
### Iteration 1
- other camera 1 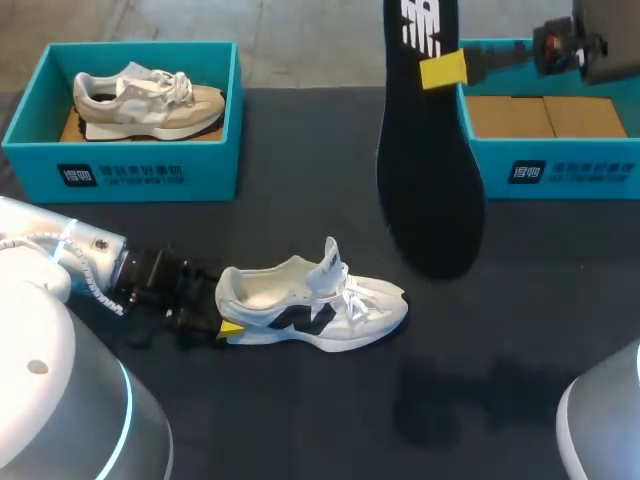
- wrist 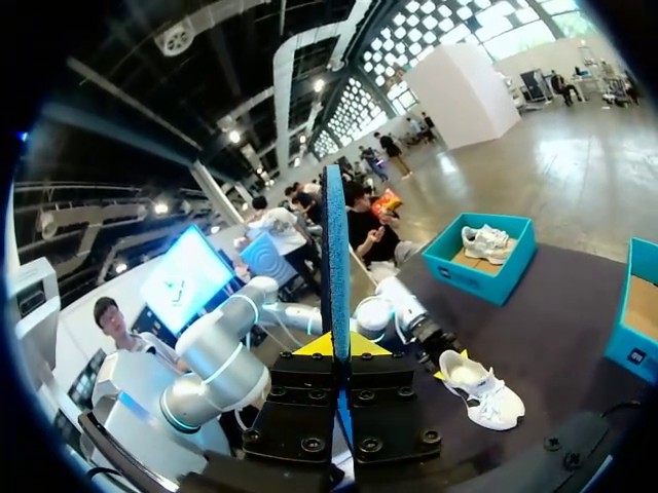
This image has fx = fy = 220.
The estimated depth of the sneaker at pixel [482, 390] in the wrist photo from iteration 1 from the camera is 1.1 feet.
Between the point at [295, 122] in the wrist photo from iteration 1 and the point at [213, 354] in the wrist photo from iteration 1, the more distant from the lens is the point at [295, 122] in the wrist photo from iteration 1.

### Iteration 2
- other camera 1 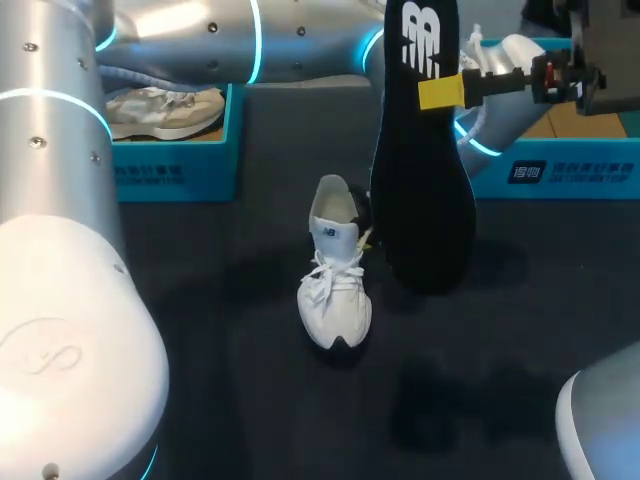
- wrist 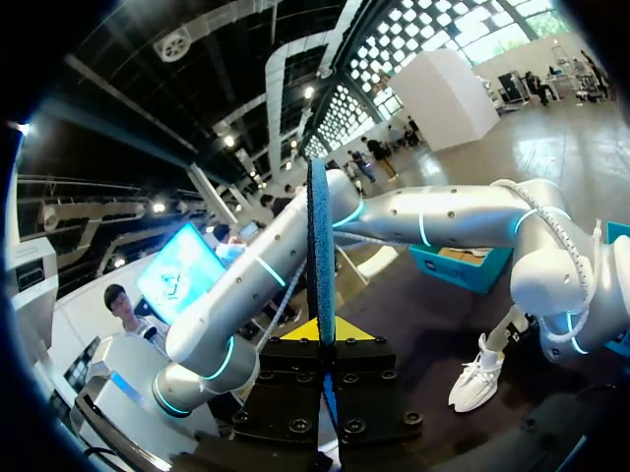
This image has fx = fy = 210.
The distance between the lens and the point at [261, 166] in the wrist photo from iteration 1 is 22.8 feet.
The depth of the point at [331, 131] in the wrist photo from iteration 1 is 22.8 feet.
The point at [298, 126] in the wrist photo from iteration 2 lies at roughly 23.1 feet from the camera.
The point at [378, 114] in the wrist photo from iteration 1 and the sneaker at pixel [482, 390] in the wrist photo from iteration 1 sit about 27.4 feet from each other.
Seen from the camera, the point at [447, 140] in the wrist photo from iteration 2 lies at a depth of 15.4 feet.
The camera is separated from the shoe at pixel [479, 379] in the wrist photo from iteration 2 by 1.0 feet.
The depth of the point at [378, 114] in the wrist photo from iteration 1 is 21.9 feet.
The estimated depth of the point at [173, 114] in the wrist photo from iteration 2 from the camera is 10.9 feet.
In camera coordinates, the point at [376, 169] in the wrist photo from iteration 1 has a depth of 20.5 feet.
